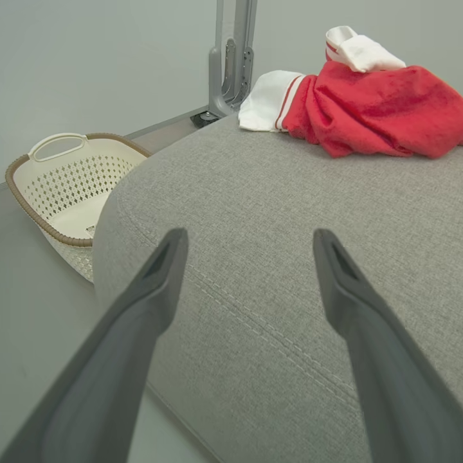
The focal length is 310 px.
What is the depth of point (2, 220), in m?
0.619
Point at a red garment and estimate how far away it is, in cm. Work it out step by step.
Position in the image: (393, 113)
Edges: (381, 153), (382, 71)
Apparent span = √((382 − 381)² + (153 − 71)²) = 82 px
Actual span ≈ 6.9 cm
Depth = focal length × actual span ÷ apparent span = 310 × 6.9 ÷ 82 = 26.1 cm
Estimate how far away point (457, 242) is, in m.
0.217
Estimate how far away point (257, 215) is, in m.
0.237
